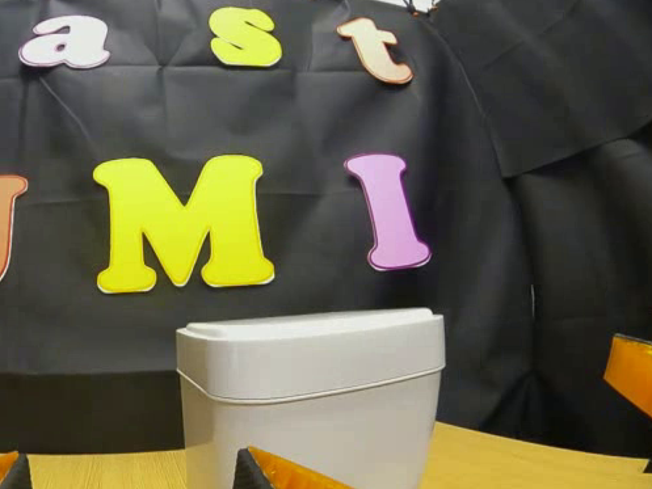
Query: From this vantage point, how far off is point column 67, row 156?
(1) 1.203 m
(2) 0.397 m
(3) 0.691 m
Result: 3
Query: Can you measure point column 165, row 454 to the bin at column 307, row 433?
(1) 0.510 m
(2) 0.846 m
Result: 1
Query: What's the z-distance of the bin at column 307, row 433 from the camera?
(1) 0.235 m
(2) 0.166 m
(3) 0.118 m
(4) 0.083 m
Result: 1
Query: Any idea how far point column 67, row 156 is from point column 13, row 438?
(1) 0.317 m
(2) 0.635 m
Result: 2
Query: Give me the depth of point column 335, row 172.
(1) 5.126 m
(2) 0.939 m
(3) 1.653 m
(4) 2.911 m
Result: 2
